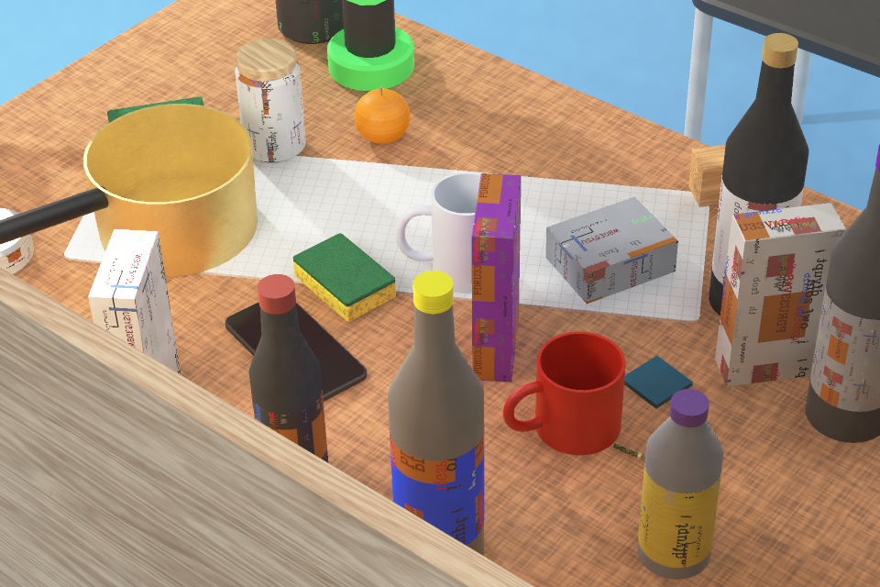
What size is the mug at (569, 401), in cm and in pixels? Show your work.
True size ≈ 11.0 cm
Opposite edges: (549, 445), (602, 335)
Apparent size = sqrt((602 - 549)^2 + (445 - 335)^2) = 122 px
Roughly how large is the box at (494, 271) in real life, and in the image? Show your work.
True size ≈ 19.7 cm
Opposite edges: (493, 380), (496, 174)
Apparent size = sqrt((496 - 493)^2 + (380 - 174)^2) = 206 px
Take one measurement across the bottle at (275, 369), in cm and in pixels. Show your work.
True size ≈ 5.9 cm
Opposite edges: (250, 372), (320, 366)
Apparent size = sqrt((320 - 250)^2 + (372 - 366)^2) = 70 px
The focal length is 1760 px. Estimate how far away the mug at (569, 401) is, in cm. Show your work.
Distance from the camera = focal length * true size / apparent size = 1760 * 11.0 / 122 = 158.7 cm
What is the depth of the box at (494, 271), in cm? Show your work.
Distance from the camera = focal length * true size / apparent size = 1760 * 19.7 / 206 = 168.3 cm
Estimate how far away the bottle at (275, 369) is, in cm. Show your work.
Distance from the camera = focal length * true size / apparent size = 1760 * 5.9 / 70 = 148.3 cm
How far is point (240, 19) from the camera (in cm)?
214.4
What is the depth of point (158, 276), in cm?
156.3
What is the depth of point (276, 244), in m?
1.81
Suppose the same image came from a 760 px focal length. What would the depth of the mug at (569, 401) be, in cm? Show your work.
Distance from the camera = focal length * true size / apparent size = 760 * 11.0 / 122 = 68.5 cm
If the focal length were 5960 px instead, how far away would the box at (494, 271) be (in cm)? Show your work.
Distance from the camera = focal length * true size / apparent size = 5960 * 19.7 / 206 = 570.0 cm
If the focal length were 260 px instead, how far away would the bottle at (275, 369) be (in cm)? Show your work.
Distance from the camera = focal length * true size / apparent size = 260 * 5.9 / 70 = 21.9 cm
